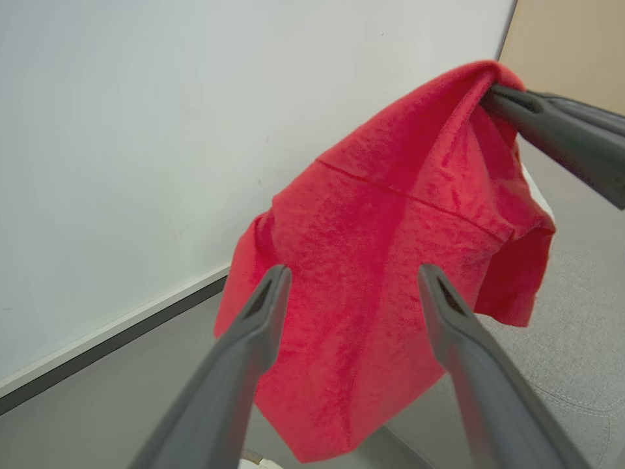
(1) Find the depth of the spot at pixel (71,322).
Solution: 61.0 centimeters.
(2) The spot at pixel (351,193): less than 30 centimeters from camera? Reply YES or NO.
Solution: YES.
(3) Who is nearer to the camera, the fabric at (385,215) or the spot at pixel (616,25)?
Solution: The fabric at (385,215).
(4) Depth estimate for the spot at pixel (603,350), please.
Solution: 31.8 centimeters.
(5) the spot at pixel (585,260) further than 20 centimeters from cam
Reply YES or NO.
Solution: YES.
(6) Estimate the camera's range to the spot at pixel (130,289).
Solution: 66.2 centimeters.
